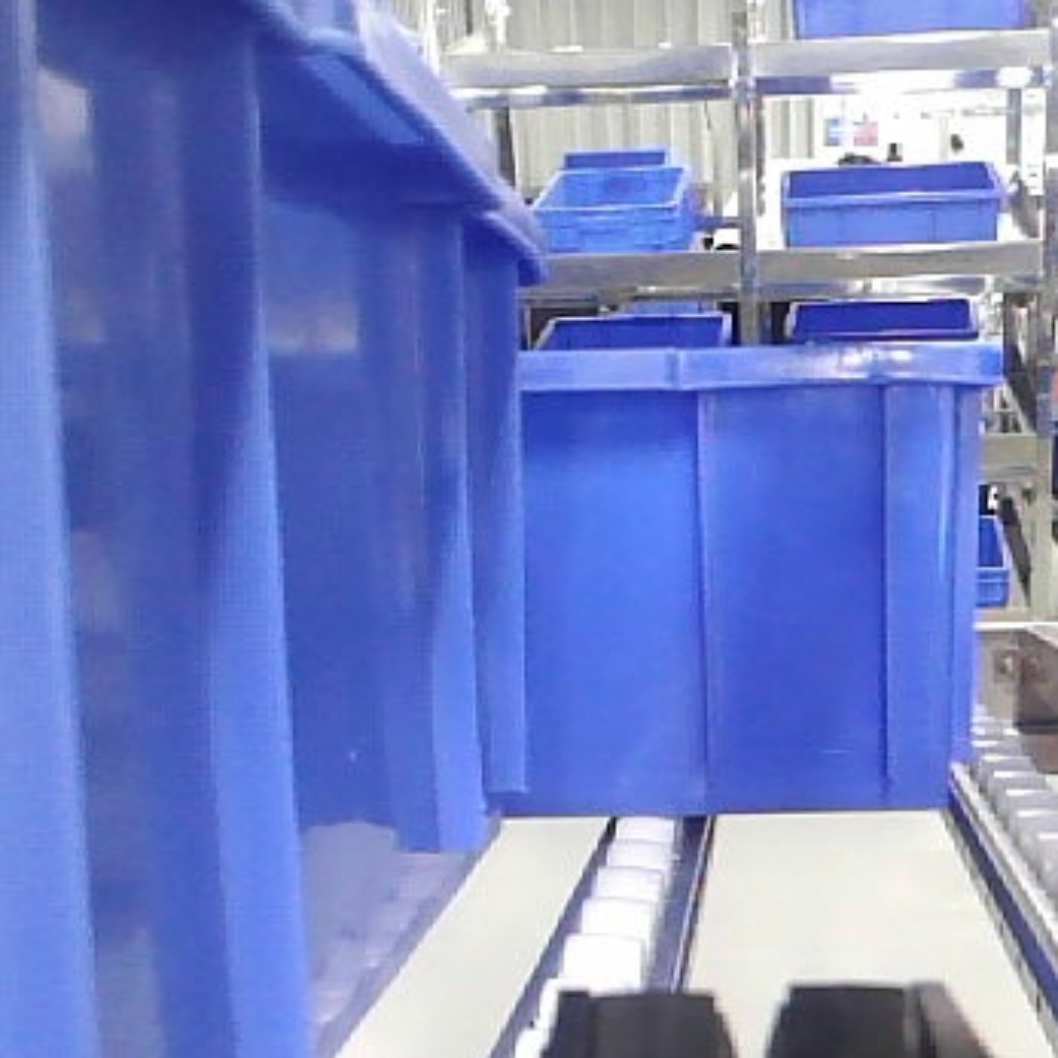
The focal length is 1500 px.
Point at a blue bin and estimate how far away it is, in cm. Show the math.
Pixel: (748, 513)
Opposite edges: (759, 349), (759, 809)
Span in pixels = 809 - 349 = 460 px
Real span ≈ 17.3 cm
Depth = focal length × real span / span in pixels = 1500 × 17.3 / 460 = 56.4 cm
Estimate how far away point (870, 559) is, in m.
0.563
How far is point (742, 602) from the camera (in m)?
0.556
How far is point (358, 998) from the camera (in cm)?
30.1
